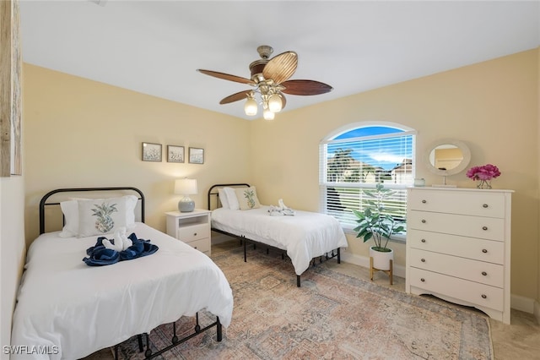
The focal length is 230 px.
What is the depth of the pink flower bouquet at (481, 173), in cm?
222.3
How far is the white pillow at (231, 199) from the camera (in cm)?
408.4
